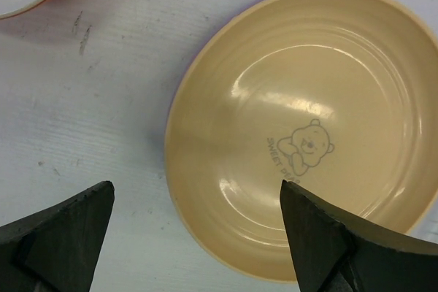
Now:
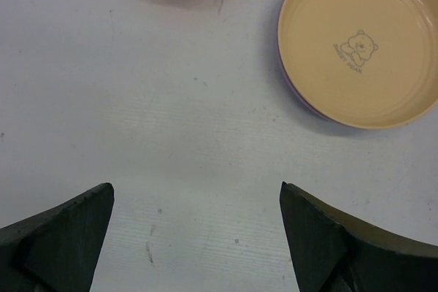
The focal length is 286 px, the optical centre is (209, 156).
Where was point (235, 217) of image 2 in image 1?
out of view
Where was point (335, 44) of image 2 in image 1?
[270, 138]
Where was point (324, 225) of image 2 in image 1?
on the gripper
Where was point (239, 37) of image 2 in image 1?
[114, 103]
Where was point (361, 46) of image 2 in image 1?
[310, 145]
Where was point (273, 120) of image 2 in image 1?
[159, 231]
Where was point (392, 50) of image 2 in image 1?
[353, 156]
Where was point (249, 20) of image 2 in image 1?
[135, 73]
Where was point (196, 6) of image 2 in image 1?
[36, 35]
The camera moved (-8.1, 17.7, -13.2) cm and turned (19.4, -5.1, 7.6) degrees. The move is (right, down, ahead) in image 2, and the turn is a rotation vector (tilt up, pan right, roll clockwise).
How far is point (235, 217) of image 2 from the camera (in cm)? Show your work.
Match in image 1: out of view, so can't triangulate
Depth ≈ 32.0 cm
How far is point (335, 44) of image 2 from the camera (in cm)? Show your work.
Match in image 1: (270, 138)
Lens distortion: small
Corrected for the turn = (270, 138) rotated by (-19.4, 5.1, -7.6) degrees = (303, 227)
Shift in y = 227 - 44 = 183 px
Pixels from centre = 227 - 156 = 71 px
Depth = (focal length · move down - pixels from centre · move ahead) / shift = (286 · 17.7 - 71 · (-13.2)) / 183 = (5062.2 - (-937.2)) / 183 = 5999.4 / 183 = 32.8 cm
